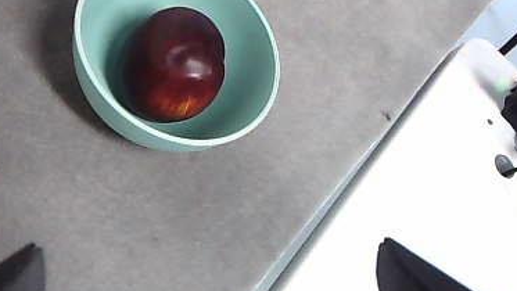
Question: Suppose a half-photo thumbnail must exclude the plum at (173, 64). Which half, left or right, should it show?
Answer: Right

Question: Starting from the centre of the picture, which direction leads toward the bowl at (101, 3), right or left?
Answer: Left

